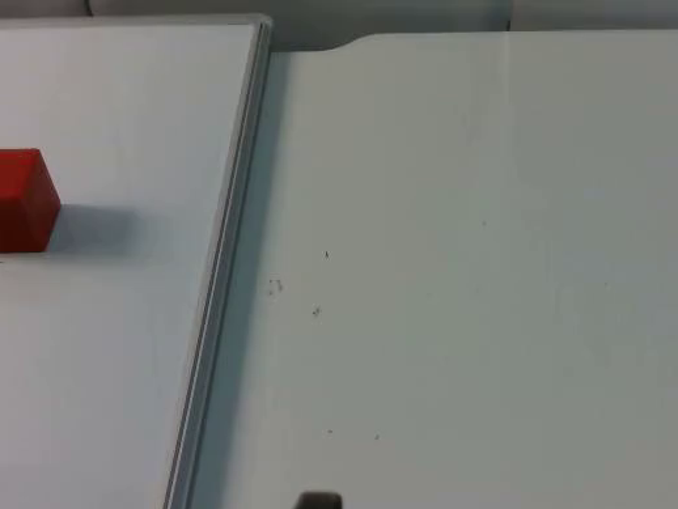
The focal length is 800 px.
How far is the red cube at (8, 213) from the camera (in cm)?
53.1
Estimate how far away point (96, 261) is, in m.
0.547
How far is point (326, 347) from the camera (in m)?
0.503
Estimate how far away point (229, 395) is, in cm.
48.0
